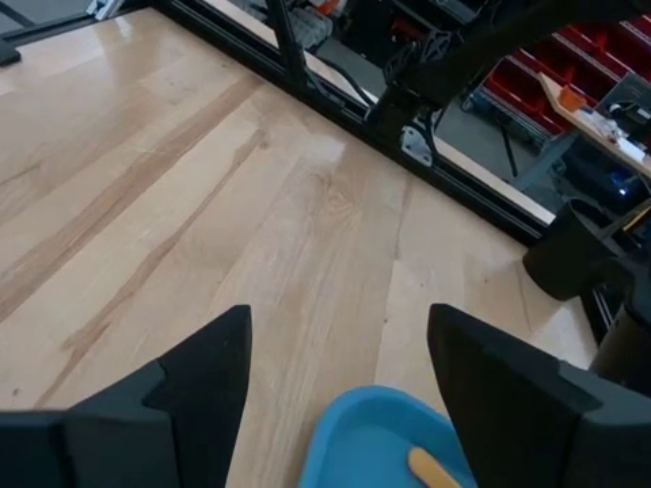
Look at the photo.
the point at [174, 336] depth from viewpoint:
27.3cm.
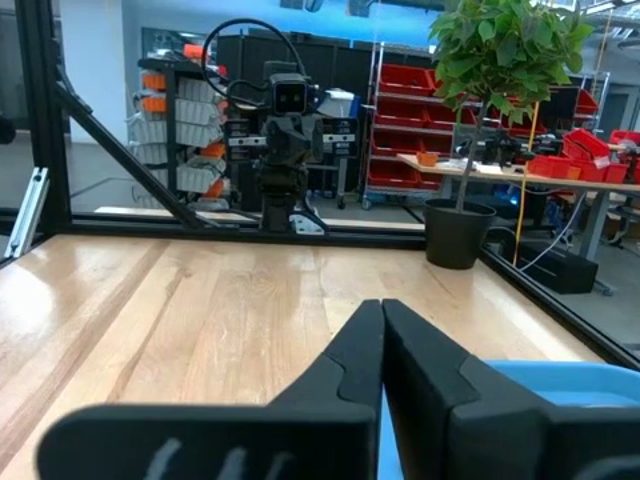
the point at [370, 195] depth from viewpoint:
421.2cm.
